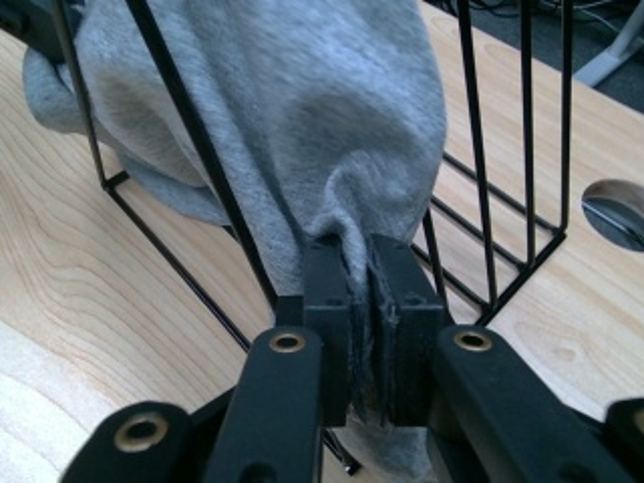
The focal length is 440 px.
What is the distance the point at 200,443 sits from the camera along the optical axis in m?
0.060

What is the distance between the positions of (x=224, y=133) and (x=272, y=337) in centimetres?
5.3

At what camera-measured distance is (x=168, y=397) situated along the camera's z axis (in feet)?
0.599

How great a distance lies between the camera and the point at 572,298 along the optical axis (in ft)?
0.701

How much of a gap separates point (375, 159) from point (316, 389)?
2.43 inches

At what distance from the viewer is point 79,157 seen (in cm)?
25.2

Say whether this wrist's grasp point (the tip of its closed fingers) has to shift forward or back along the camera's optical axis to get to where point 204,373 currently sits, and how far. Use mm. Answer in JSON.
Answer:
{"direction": "forward", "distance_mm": 76}

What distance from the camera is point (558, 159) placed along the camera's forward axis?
0.262 m

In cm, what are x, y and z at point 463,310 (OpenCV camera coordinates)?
(6.8, 3.3, 20.9)

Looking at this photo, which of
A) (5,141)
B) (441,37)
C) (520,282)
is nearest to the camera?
(520,282)

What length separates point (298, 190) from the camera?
10.7 cm

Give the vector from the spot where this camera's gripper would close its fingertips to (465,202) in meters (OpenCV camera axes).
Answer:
(0.072, -0.028, 0.131)

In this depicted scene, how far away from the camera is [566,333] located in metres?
0.204

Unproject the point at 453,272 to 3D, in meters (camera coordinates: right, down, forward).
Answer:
(0.066, 0.016, 0.220)

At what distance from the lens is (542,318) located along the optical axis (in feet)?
0.680

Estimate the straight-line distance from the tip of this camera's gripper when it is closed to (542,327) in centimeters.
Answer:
13.7

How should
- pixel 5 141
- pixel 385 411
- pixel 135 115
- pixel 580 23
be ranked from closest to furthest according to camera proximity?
pixel 385 411 < pixel 135 115 < pixel 5 141 < pixel 580 23

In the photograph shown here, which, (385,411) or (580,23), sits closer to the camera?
(385,411)

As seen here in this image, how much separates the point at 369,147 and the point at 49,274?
0.605ft

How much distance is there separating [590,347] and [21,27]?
0.269 meters

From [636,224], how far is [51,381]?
1.024 feet

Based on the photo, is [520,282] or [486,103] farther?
[486,103]

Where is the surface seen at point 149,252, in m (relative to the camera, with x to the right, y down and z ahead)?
(-0.087, 0.006, 0.220)

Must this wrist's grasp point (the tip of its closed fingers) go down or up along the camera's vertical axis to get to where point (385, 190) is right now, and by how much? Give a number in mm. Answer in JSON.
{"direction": "up", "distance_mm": 19}

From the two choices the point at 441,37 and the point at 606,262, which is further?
the point at 441,37

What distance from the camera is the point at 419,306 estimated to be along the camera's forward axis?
7.6 cm
